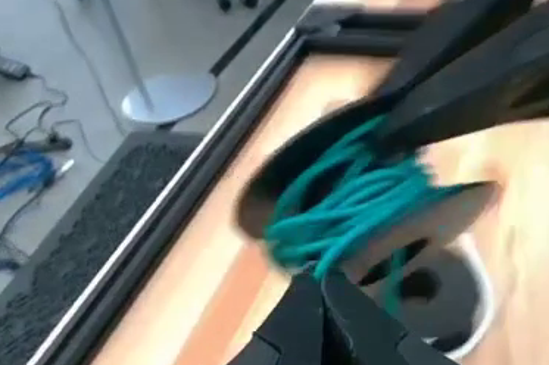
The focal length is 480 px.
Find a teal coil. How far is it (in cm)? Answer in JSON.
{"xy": [383, 190], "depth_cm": 12.5}
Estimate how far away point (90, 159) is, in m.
1.755
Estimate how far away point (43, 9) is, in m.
2.945
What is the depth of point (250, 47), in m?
2.155
